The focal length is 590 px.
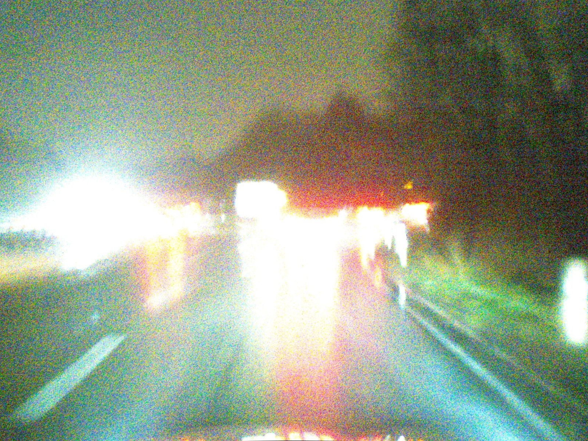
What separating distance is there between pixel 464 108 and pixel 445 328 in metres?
13.2

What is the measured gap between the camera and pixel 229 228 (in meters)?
42.0

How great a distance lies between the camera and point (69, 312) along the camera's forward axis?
29.8 ft

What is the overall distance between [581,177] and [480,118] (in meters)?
3.85

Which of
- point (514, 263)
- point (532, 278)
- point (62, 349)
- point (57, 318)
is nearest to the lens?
point (62, 349)

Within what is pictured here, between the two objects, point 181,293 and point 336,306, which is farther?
point 181,293

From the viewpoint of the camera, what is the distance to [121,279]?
13.3 metres

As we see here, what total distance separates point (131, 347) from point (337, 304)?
13.9 feet

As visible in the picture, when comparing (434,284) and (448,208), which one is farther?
(448,208)

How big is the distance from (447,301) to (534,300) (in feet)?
4.77

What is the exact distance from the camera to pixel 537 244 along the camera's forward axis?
15357 millimetres

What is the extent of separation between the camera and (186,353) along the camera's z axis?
6.45 m

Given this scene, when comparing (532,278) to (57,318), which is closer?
(57,318)

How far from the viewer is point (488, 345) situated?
7.13 meters

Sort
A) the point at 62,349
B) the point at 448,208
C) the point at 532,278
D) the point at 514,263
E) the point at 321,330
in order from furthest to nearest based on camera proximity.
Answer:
1. the point at 448,208
2. the point at 514,263
3. the point at 532,278
4. the point at 321,330
5. the point at 62,349

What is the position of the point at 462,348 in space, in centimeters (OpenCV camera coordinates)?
(195, 141, 689)

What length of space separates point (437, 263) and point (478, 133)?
566 centimetres

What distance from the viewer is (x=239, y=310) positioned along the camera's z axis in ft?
29.9

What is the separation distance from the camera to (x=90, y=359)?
614cm

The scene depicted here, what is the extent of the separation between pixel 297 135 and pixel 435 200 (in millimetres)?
10469

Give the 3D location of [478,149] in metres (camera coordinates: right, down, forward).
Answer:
(7.64, -2.82, 24.54)

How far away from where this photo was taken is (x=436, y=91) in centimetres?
2440

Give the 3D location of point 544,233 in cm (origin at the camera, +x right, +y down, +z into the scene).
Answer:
(677, 34, 1605)
